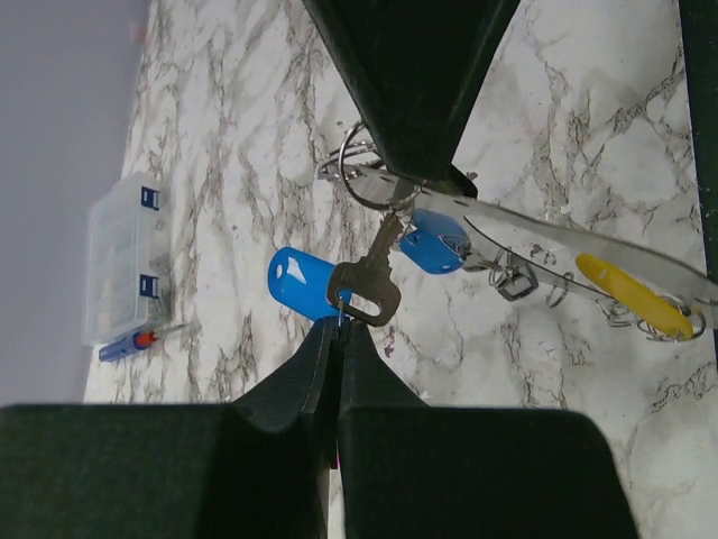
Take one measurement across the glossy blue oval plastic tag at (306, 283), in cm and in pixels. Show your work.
True size: about 2.1 cm
Edges: (295, 311), (317, 258)
Apparent size = sqrt((317 - 295)^2 + (311 - 258)^2) = 57 px
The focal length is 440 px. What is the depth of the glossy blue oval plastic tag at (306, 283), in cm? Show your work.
Distance = focal length * true size / apparent size = 440 * 2.1 / 57 = 16.2 cm
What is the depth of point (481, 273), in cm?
32.3
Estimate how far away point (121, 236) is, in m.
0.557
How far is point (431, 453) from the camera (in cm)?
3.1
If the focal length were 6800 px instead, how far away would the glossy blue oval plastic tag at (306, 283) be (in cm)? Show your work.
Distance = focal length * true size / apparent size = 6800 * 2.1 / 57 = 250.5 cm
